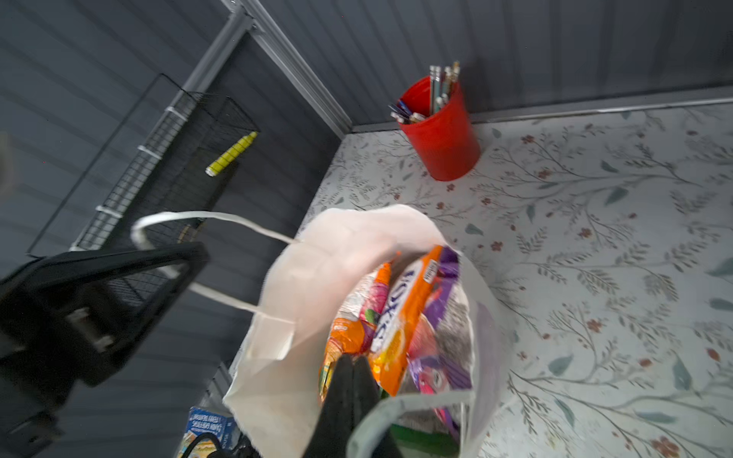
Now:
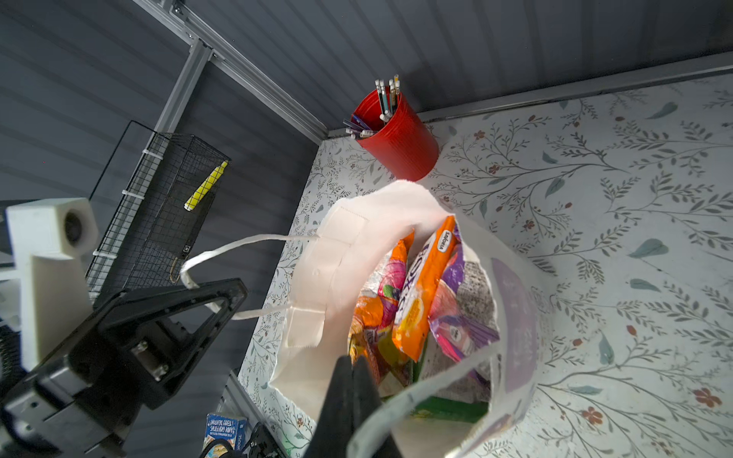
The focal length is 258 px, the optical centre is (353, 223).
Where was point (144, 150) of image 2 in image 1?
[169, 107]
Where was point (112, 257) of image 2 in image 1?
[117, 216]
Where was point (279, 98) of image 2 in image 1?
[310, 82]
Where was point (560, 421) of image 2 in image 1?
[625, 449]
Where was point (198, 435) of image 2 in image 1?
[177, 430]
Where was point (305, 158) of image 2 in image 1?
[327, 149]
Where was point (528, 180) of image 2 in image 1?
[584, 187]
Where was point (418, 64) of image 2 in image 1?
[472, 60]
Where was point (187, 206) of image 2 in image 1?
[210, 171]
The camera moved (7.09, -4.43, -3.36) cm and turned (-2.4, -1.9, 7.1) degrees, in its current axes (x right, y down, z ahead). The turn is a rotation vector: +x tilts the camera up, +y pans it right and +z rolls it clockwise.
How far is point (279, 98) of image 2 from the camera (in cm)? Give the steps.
Match in image 1: (310, 82)
Lens distortion: small, but non-square pixels can throw off triangulation
Estimated depth: about 73.6 cm
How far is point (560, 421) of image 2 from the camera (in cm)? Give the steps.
Match in image 1: (625, 449)
Lens distortion: small, but non-square pixels can throw off triangulation
Estimated depth: about 29.0 cm
